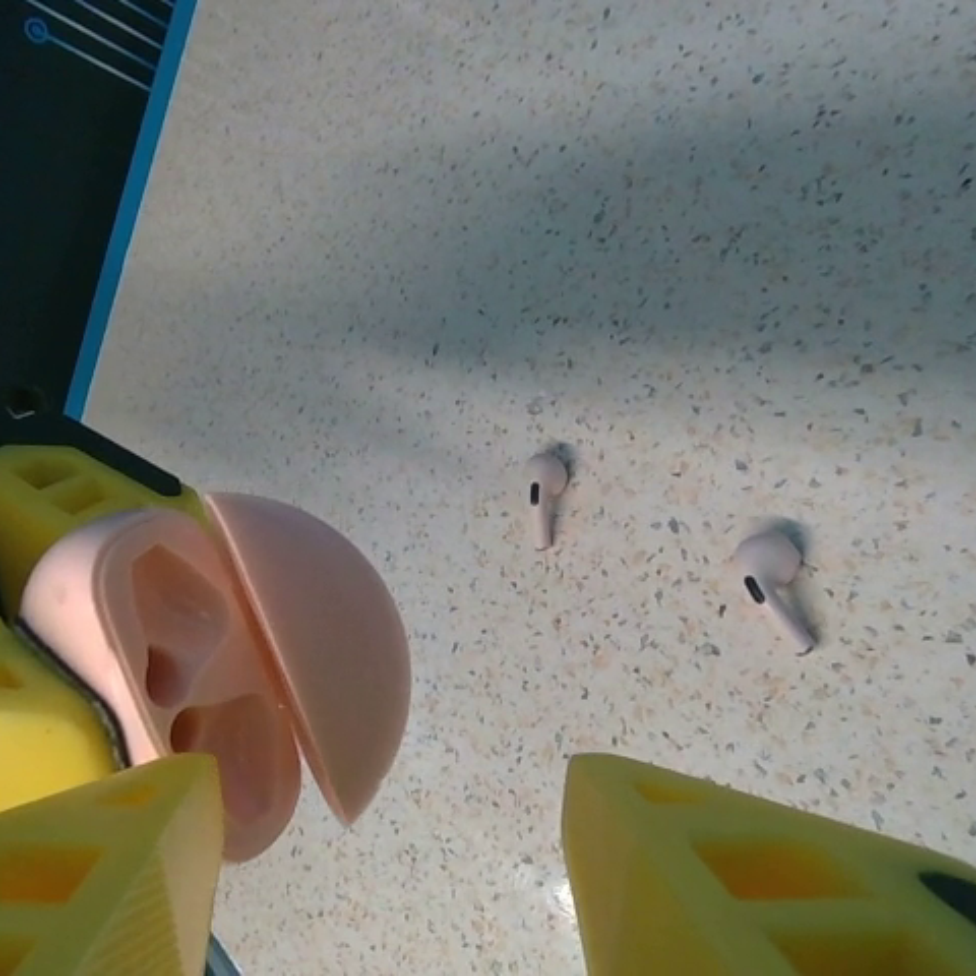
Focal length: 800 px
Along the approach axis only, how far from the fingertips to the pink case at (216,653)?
The gripper's remaining advance to be level with the pink case at (216,653) is 13 millimeters.

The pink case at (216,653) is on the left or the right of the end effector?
From the hand's current position, the pink case at (216,653) is to the left.

